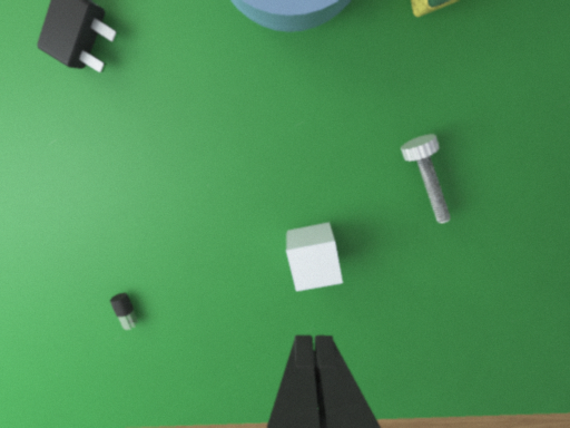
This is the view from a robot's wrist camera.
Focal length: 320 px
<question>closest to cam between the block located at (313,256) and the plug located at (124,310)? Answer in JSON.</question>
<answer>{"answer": "block"}</answer>
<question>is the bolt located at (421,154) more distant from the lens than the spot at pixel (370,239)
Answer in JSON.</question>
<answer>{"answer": false}</answer>
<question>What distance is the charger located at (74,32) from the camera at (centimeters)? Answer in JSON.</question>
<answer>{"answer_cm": 19.9}</answer>
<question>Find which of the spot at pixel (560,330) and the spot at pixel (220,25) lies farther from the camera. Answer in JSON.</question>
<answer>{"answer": "spot at pixel (560,330)"}</answer>
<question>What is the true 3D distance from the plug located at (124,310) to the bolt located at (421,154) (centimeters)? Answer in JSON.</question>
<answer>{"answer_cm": 27.6}</answer>
